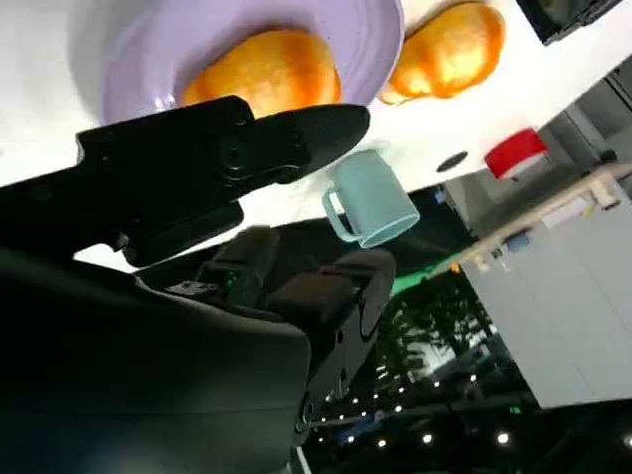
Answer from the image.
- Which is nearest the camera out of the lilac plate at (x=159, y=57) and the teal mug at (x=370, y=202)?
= lilac plate
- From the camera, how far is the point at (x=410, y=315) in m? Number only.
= 4.18
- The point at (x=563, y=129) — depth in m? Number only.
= 1.82
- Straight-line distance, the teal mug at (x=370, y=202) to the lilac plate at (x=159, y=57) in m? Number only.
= 0.27
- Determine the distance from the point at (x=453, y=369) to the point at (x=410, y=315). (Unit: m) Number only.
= 0.69
